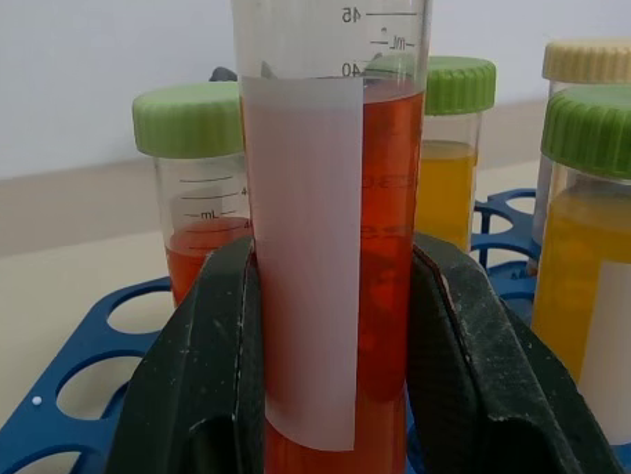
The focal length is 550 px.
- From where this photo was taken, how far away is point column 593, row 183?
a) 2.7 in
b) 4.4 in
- b) 4.4 in
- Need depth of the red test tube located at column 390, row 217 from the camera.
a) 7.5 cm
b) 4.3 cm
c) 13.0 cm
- a) 7.5 cm
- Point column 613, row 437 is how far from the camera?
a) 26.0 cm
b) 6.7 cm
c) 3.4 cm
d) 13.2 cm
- d) 13.2 cm
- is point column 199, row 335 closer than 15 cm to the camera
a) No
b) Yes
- b) Yes
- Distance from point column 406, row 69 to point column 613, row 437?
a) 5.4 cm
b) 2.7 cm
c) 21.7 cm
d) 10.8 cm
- d) 10.8 cm
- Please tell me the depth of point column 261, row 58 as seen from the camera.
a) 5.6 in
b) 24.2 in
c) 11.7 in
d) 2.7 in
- d) 2.7 in
